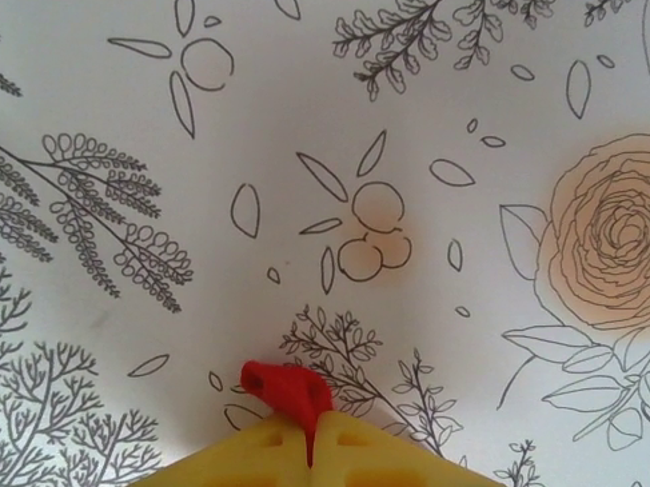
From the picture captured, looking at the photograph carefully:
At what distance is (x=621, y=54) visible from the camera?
0.096m

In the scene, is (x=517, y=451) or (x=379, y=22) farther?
(x=517, y=451)

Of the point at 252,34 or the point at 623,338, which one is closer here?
the point at 252,34

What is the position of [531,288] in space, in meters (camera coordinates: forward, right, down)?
(0.101, 0.040, 0.009)

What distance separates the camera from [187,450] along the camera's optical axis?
0.305 ft

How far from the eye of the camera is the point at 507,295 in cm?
10.0

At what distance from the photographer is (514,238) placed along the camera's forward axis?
0.323ft

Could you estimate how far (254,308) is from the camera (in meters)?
0.091

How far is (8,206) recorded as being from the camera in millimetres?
79

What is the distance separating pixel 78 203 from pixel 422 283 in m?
0.061

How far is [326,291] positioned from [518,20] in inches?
2.27

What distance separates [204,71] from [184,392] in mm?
55

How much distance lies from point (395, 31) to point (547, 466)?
92 millimetres

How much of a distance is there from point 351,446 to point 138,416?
1.52 inches

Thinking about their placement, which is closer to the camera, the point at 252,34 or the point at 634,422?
the point at 252,34

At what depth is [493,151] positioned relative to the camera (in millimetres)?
95

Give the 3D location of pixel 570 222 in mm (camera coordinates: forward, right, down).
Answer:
(100, 46, -4)

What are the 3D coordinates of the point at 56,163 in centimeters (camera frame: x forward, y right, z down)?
(8.0, -4.2, -1.3)

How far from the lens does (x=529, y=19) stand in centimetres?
9.1

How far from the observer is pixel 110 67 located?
0.079m
